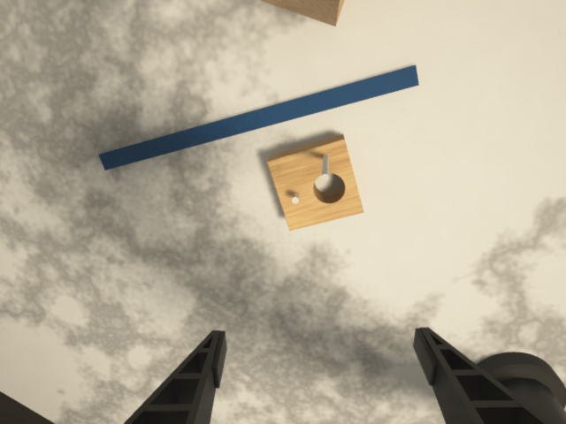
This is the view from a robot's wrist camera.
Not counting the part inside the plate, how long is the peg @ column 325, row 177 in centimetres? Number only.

6

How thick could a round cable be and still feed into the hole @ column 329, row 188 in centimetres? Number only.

3

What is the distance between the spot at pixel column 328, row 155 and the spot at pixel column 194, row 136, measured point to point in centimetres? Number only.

12

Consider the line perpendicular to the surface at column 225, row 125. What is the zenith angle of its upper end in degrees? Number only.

0

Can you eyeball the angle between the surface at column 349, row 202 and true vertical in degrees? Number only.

90

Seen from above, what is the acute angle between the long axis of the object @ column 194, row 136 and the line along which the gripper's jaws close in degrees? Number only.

14

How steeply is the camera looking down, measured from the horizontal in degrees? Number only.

69

